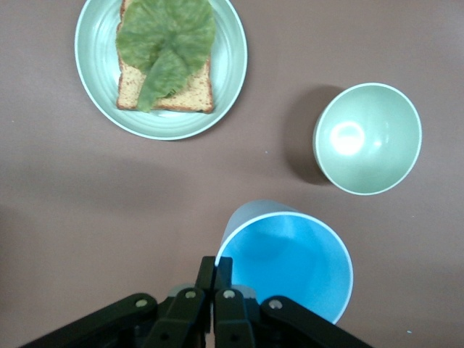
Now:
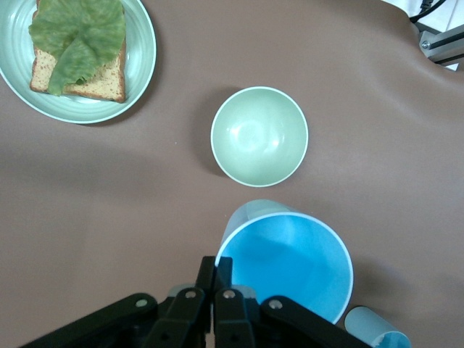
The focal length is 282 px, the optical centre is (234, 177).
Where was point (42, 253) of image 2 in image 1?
[132, 278]
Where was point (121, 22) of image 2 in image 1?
[211, 24]
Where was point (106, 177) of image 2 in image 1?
[194, 194]
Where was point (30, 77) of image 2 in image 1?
[115, 95]
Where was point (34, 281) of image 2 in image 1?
hidden
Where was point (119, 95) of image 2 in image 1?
[209, 105]
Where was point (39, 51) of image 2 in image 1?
[124, 65]
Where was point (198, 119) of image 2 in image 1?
[289, 124]
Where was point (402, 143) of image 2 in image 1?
out of view
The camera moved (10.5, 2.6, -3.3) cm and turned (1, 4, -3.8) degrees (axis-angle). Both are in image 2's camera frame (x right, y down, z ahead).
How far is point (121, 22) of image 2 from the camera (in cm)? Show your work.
Match in image 1: (211, 24)
Lens distortion: small
Without the rotation = (211, 24) rotated by (-1, -4, 3.8) degrees = (201, 27)
Disparity in x = 201 - 121 = 80 px
Pixels from centre = 201 - 234 = -33 px
Depth = (focal length * move right - pixels from centre * move ahead) / disparity = (282 * 10.5 - (-33) * (-3.3)) / 80 = (2961 - 108.9) / 80 = 2852.1 / 80 = 35.7 cm
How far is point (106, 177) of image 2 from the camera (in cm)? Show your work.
Match in image 1: (194, 194)
Lens distortion: small
Without the rotation = (194, 194) rotated by (-1, -4, 3.8) degrees = (172, 196)
Disparity in x = 172 - 106 = 66 px
Pixels from centre = 172 - 234 = -62 px
Depth = (focal length * move right - pixels from centre * move ahead) / disparity = (282 * 10.5 - (-62) * (-3.3)) / 66 = (2961 - 204.6) / 66 = 2756.4 / 66 = 41.8 cm
